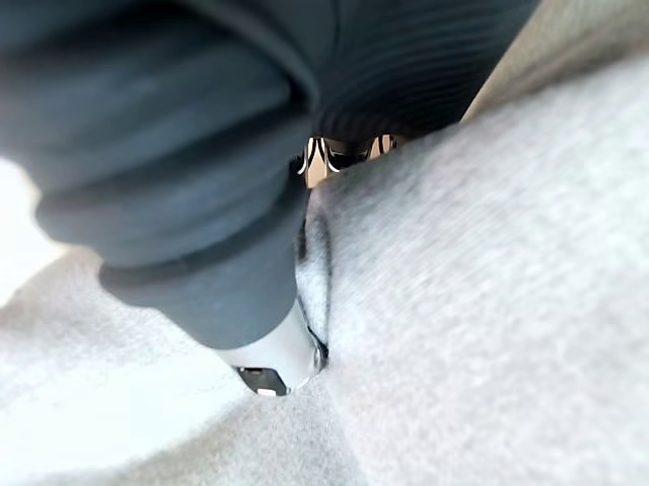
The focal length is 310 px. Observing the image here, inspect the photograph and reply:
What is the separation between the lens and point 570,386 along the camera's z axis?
6.8cm

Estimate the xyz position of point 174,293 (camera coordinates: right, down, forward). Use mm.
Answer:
(-31, 8, 68)

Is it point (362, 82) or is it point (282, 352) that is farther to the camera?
point (282, 352)

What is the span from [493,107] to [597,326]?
5.9 centimetres

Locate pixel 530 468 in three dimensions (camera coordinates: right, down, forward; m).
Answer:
(0.051, 0.051, 0.073)

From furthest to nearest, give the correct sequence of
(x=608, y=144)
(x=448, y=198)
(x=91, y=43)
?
1. (x=448, y=198)
2. (x=608, y=144)
3. (x=91, y=43)

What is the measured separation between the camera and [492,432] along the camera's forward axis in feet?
0.258

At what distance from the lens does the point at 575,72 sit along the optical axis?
0.069m

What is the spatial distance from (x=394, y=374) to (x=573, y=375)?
43mm

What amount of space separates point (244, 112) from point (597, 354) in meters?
0.088

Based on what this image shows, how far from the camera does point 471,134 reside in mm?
88

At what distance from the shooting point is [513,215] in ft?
0.266

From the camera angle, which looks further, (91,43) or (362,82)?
(362,82)

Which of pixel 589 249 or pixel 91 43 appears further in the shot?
pixel 589 249

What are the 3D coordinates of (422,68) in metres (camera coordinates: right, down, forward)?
(0.029, -0.052, 0.085)

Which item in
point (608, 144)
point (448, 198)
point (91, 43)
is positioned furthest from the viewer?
point (448, 198)

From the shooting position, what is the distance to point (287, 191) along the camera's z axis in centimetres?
7.1

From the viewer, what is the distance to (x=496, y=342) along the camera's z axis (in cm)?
8.0

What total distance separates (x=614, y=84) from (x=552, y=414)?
0.234 feet

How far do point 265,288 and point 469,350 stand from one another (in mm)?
57

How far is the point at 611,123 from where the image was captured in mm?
62

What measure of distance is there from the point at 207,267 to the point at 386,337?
2.31 inches

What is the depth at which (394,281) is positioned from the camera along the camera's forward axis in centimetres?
9.3
